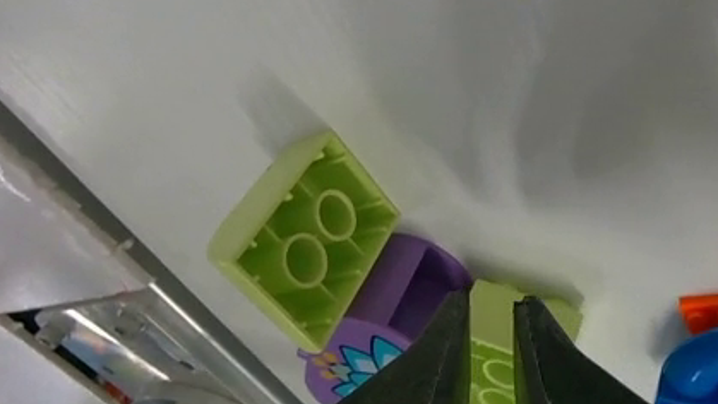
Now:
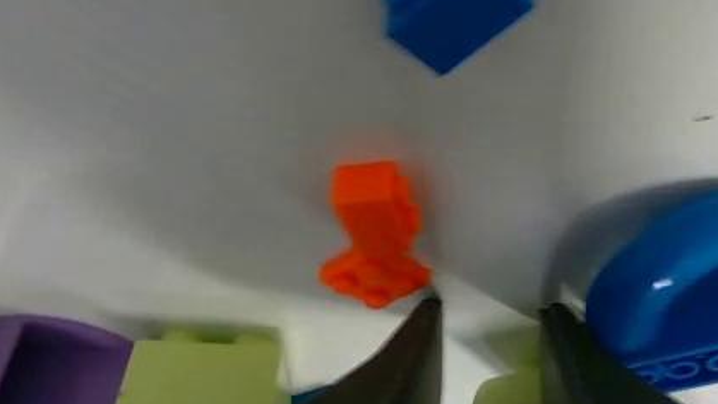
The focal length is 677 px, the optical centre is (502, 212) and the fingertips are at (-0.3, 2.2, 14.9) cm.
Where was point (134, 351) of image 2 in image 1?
[475, 287]
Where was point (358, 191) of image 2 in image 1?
out of view
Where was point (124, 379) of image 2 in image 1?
[469, 306]
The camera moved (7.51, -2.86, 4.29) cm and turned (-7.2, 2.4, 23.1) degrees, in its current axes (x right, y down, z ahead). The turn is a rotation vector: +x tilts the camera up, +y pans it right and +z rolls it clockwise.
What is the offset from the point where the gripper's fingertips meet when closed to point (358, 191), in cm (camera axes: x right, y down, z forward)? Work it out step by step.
Match in image 1: out of view, so can't triangulate
Depth by eye ≈ 10.7 cm
Right of the camera = (x - centre x) × depth / focal length = (358 - 502) × 10.7 / 677 = -2.3 cm
Down from the camera = (y - centre y) × depth / focal length = (191 - 212) × 10.7 / 677 = -0.3 cm
Offset = (right, down, depth) - fingertips = (-2.3, -0.3, 10.7) - (-0.3, 2.2, 14.9) = (-2.0, -2.5, -4.2) cm
Would closing now pinch that exact spot? no
